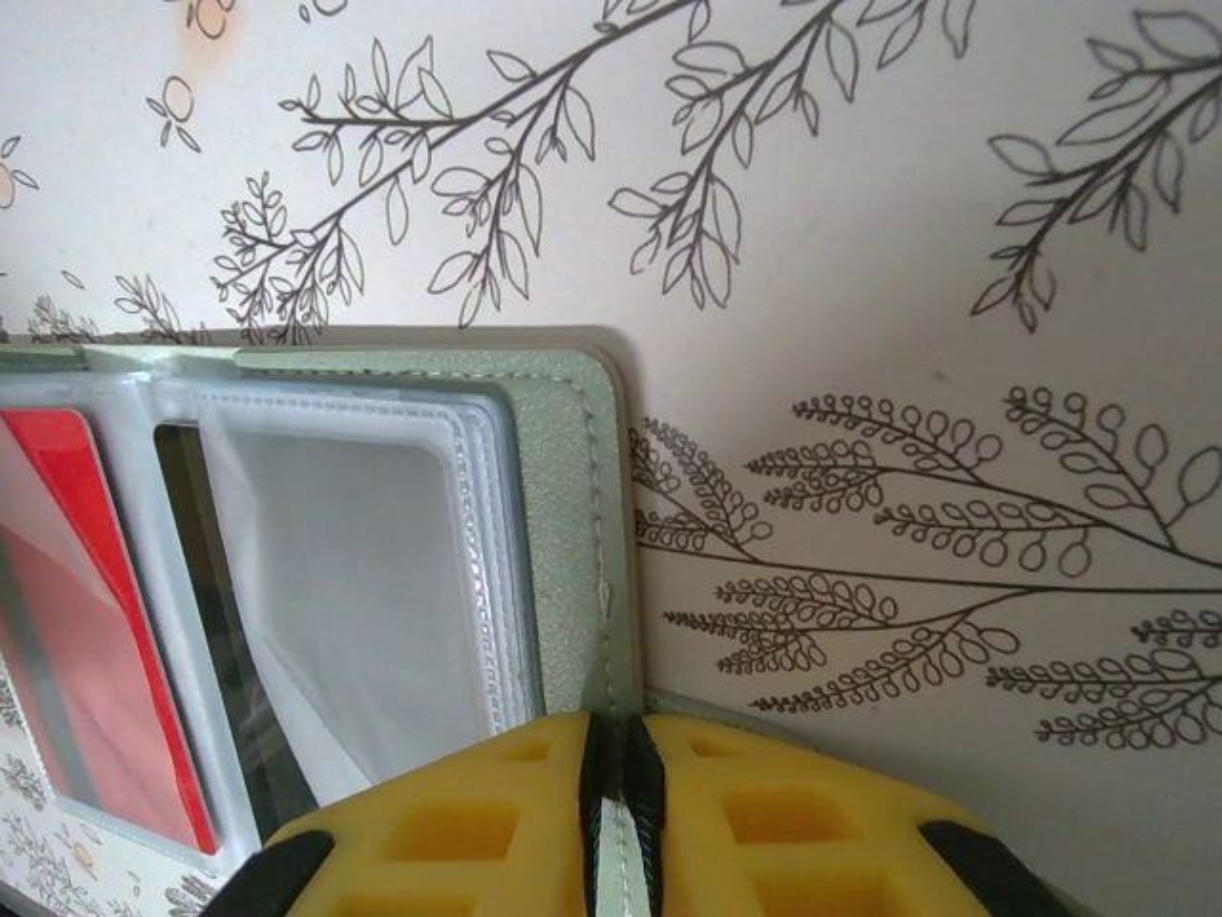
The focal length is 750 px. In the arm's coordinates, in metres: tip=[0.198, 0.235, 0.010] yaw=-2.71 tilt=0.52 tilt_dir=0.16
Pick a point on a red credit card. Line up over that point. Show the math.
Red credit card: at (79, 644)
Spot straight below the gripper: (626, 742)
Offset right in the picture ≈ -0.109 m
Offset up in the picture ≈ -0.010 m (measured in the arm's xy plane; from this camera angle, the point appears above the landing spot)
Picture right, in the arm's axes = (cos(yaw), sin(yaw)) = (cos(-2.71), sin(-2.71)) = (-0.908, -0.418)
Picture up, in the arm's axes = (-sin(yaw), cos(yaw)) = (0.418, -0.908)
Move = offset right * picture right + offset up * picture up = -0.109 * (-0.908, -0.418) + (-0.010) * (0.418, -0.908) = (0.095, 0.055) m
Goal = tip + move = (0.198, 0.235) + (0.095, 0.055) = (0.293, 0.290) m
Length of the move = sqrt(0.095^2 + 0.055^2) = 0.110 m
Lined up already (within 0.02 m)? 0.110 >= 0.02, so no
